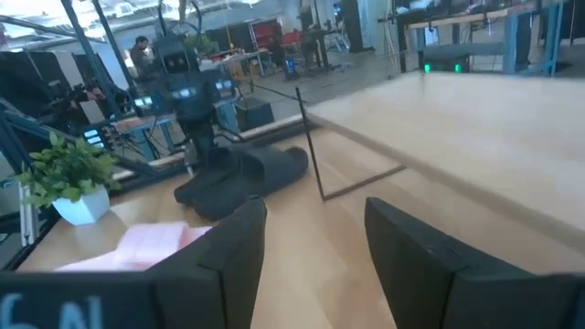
The estimated depth of the surface at (101,35) from the camera is 232.0 centimeters.
The estimated distance from the surface at (101,35) to the surface at (269,15) is 210.6 centimeters.
The estimated depth of the surface at (154,298) from the camera is 3.5 centimeters.
In this image, the depth of the surface at (269,15) is roughly 379.1 centimeters.
